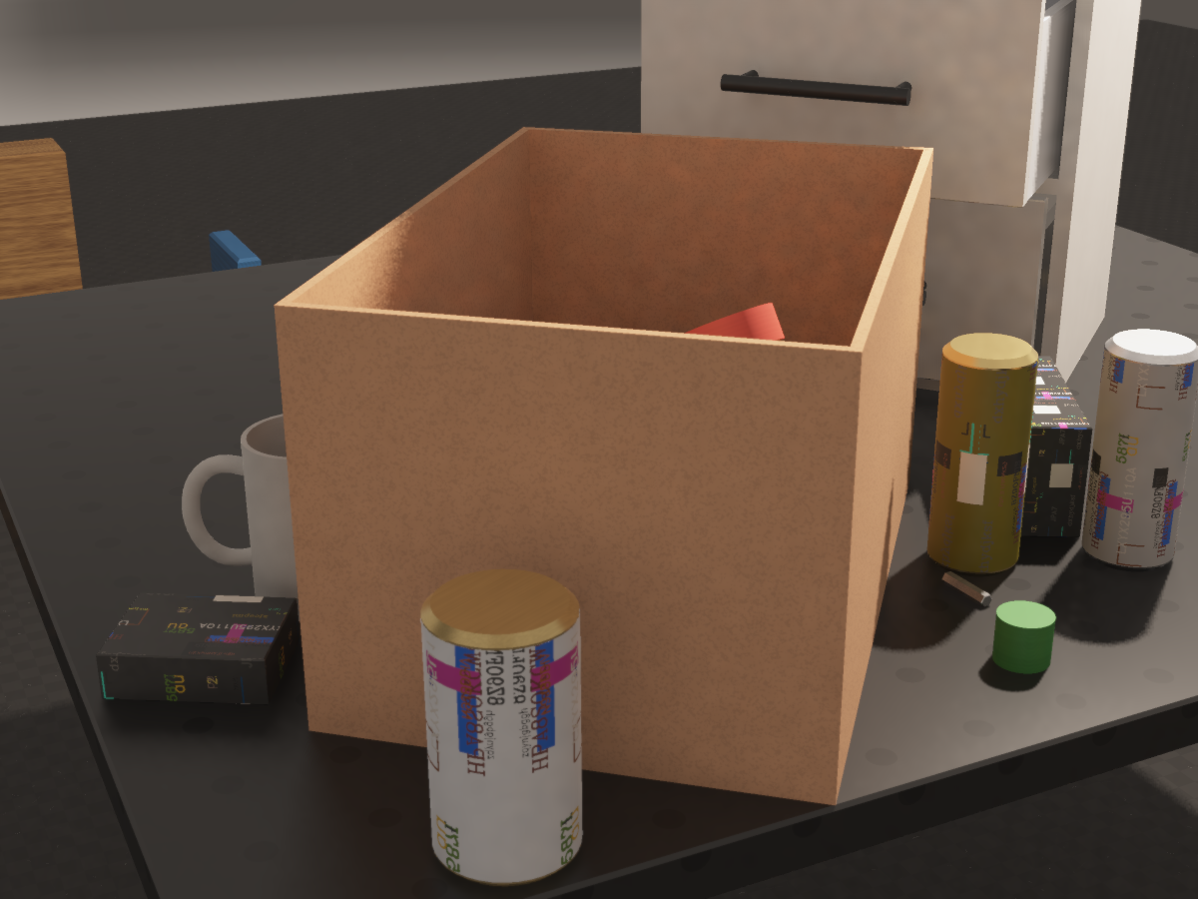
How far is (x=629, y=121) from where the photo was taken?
500.8 centimetres

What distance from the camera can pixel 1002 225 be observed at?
1.194 m

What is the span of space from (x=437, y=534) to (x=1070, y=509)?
17.25 inches

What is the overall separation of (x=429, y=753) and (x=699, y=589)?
138 mm

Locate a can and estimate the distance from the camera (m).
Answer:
[981,452], 0.958 m

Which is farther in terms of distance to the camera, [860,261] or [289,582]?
[860,261]

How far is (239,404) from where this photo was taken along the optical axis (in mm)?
1253

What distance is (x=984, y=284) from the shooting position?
47.81 inches

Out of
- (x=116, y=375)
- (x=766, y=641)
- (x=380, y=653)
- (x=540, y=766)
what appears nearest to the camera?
(x=540, y=766)

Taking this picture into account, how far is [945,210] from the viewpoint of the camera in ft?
3.960

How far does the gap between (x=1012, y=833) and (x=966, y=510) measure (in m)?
0.901

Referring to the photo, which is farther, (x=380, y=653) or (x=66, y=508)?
(x=66, y=508)

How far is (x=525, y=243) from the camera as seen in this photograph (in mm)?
1106

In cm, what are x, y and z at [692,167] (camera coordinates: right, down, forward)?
(5.9, -17.7, 107.2)

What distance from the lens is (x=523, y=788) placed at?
0.706 m

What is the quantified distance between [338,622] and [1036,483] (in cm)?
44.6

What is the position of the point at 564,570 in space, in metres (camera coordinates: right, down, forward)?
(-0.016, 0.055, 0.771)

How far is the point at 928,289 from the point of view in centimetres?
123.3
